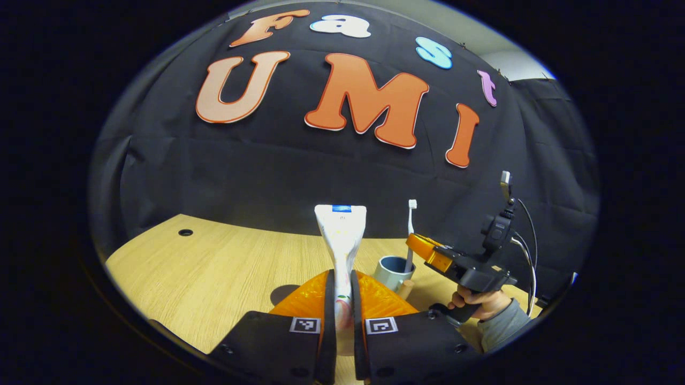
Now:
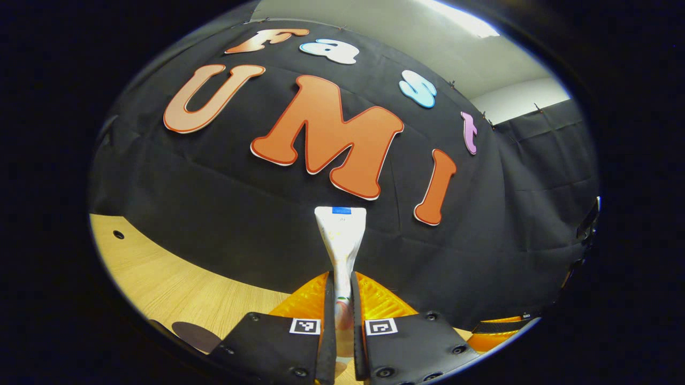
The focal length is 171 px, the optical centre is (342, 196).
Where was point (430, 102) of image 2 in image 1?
[448, 64]
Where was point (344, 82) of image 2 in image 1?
[367, 54]
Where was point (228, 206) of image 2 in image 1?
[297, 171]
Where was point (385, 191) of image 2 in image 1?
[420, 140]
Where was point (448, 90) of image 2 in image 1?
[461, 51]
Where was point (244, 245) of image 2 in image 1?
[315, 199]
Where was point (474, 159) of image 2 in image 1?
[495, 110]
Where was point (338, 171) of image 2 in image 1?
[381, 128]
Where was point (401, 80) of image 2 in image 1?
[417, 46]
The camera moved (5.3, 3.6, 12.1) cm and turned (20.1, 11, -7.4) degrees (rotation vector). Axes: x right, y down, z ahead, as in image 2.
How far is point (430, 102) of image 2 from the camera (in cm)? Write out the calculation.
In image 1: (448, 64)
Lens distortion: too large to triangulate
Depth by eye ~ 58.9 cm
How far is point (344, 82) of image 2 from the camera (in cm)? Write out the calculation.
In image 1: (367, 54)
Lens distortion: too large to triangulate
Depth by eye ~ 45.0 cm
